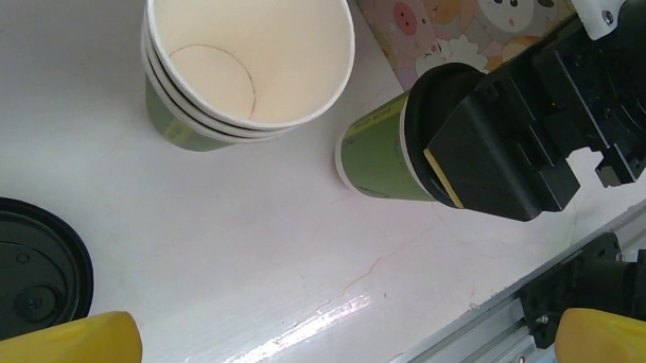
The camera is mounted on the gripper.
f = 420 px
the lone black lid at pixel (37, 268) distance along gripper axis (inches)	4
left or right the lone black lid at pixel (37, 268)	left
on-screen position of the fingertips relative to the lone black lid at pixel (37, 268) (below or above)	below
